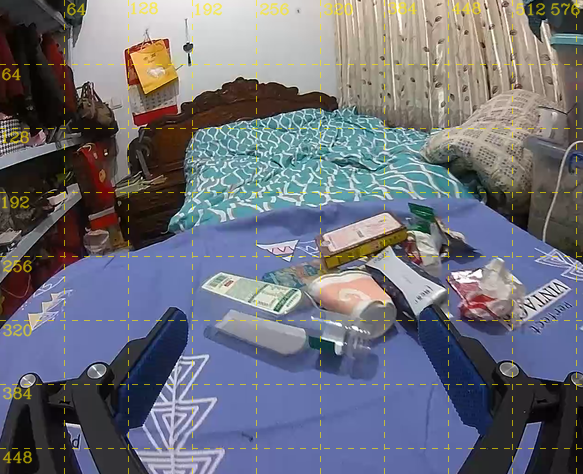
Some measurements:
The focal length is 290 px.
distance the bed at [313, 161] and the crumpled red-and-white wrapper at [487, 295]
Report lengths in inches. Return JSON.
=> {"estimate_in": 42.2}
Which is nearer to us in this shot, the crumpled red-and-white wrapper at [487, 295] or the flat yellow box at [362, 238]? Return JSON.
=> {"estimate": "crumpled red-and-white wrapper"}
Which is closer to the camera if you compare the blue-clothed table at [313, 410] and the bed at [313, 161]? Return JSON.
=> {"estimate": "blue-clothed table"}
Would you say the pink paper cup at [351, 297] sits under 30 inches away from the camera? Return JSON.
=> {"estimate": true}
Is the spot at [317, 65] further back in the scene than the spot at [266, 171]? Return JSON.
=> {"estimate": true}
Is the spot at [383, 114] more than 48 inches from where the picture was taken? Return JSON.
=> {"estimate": true}
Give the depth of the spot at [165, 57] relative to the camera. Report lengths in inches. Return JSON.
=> {"estimate_in": 69.0}
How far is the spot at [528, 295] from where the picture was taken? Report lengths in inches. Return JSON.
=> {"estimate_in": 11.6}
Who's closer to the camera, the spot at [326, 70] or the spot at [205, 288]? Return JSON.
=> {"estimate": "spot at [205, 288]"}
